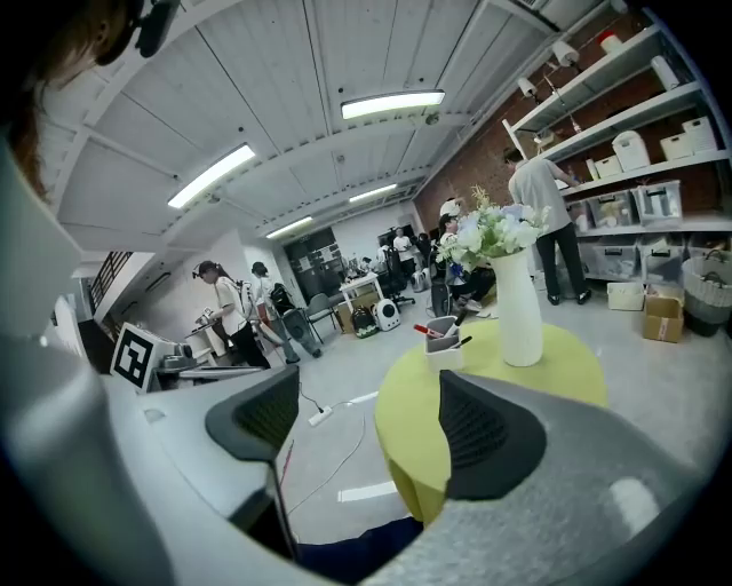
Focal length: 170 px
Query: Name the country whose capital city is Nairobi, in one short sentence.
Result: Nairobi is the capital of Kenya.
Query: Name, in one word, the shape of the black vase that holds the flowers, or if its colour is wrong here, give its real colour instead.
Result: White
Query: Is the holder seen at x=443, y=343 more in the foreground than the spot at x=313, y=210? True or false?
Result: true
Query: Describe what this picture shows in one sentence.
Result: A gripper is held in front of a round yellow-green table with a vase of flowers and a pen cup, in a busy workshop-like room with several people and storage shelves.
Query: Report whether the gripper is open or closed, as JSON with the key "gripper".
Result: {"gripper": "open"}
